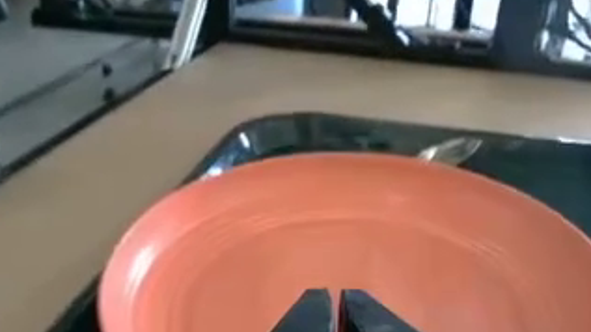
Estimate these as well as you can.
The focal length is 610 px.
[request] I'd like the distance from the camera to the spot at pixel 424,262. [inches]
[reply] 13.2
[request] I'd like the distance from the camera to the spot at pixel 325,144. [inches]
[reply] 19.8
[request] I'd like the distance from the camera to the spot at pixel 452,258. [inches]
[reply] 13.1
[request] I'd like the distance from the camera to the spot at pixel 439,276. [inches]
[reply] 12.7
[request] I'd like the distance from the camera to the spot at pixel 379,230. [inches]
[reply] 14.2
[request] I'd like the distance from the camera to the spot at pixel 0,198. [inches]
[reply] 16.4
